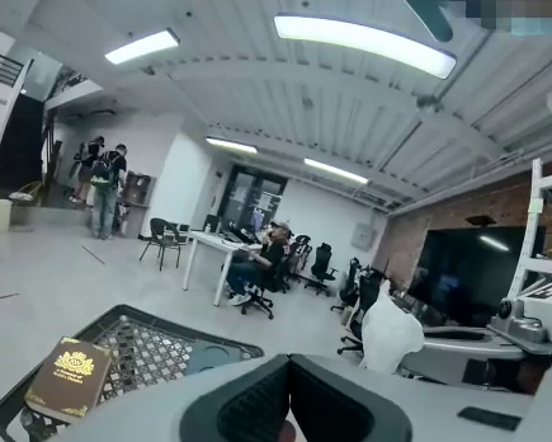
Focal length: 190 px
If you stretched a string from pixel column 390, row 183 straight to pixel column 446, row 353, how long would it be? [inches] approximately 160.8 in
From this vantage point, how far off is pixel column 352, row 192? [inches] approximately 182.3 in
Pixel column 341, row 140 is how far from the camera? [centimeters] approximately 319.8 cm
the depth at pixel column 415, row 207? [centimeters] approximately 326.9 cm
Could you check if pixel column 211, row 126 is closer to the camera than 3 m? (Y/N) N
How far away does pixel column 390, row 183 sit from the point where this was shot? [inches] approximately 136.8 in
